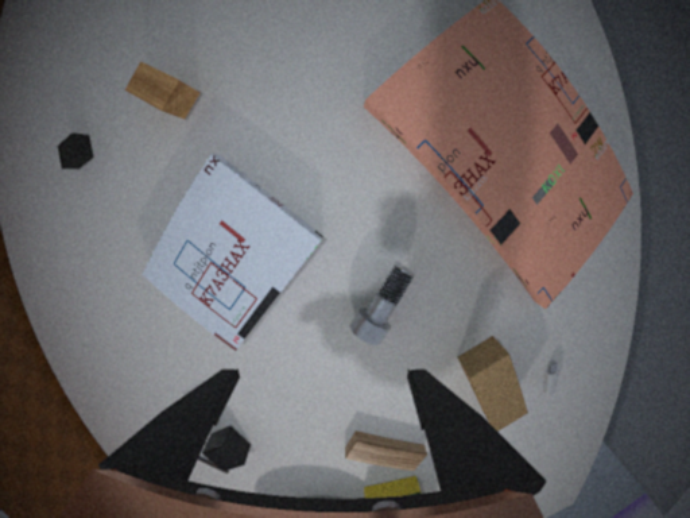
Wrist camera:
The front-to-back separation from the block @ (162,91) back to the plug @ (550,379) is 3.8 inches.
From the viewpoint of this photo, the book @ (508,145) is 8.3 inches away.
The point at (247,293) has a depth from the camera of 9.4 inches.
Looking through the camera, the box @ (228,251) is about 9.0 inches away.
